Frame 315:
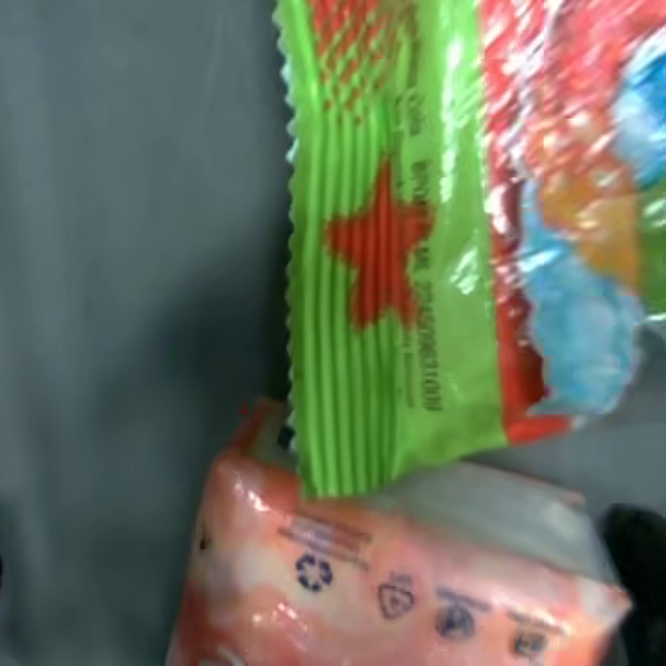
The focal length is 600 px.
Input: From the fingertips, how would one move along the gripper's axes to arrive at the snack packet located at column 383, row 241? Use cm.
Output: Right by 0.9 cm, up by 5.2 cm and back by 0.7 cm.
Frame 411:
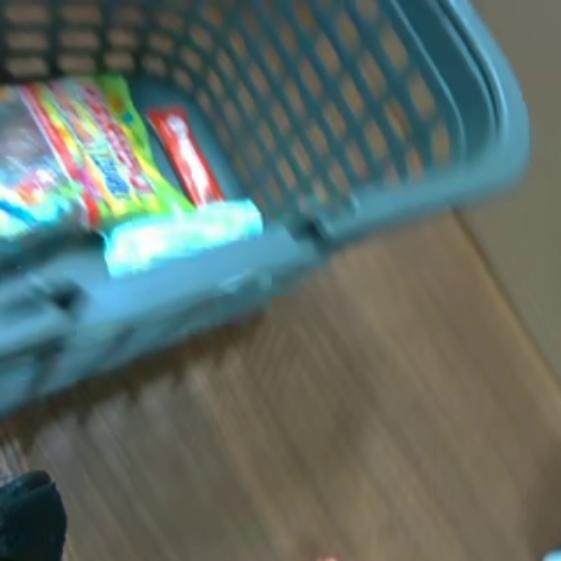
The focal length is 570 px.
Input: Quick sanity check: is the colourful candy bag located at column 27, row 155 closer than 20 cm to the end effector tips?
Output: No.
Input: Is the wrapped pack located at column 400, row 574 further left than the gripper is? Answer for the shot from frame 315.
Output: No.
